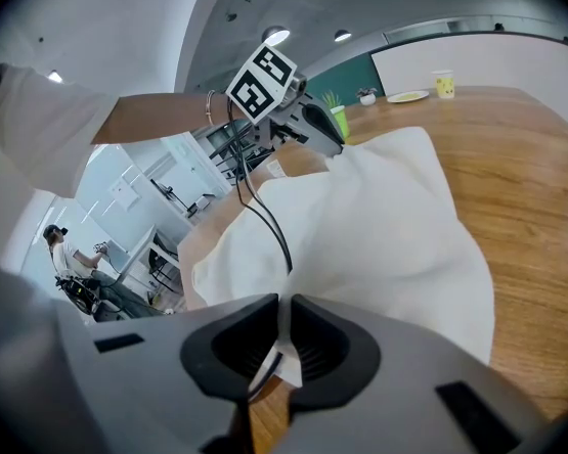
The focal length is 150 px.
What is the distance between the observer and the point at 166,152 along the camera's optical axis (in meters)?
3.577

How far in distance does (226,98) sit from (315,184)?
202 mm

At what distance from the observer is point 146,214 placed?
2006 millimetres

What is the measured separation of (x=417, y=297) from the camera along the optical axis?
83 millimetres

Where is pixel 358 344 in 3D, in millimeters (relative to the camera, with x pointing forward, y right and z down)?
(46, 27, 44)

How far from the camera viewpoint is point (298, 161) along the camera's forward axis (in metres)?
0.401

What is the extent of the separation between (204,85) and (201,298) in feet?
18.518

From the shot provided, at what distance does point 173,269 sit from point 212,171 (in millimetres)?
1898

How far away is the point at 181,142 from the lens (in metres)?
2.345

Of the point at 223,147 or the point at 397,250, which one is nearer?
the point at 397,250

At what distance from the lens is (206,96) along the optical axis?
0.184 m

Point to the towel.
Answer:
(372, 228)

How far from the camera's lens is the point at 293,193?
27.3 centimetres

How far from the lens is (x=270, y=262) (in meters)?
0.188

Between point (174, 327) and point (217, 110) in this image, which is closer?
point (174, 327)

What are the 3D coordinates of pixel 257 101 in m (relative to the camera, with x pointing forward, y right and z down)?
(0.164, -0.035, -0.162)

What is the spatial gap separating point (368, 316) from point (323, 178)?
0.765 feet

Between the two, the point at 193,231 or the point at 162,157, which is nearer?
the point at 193,231
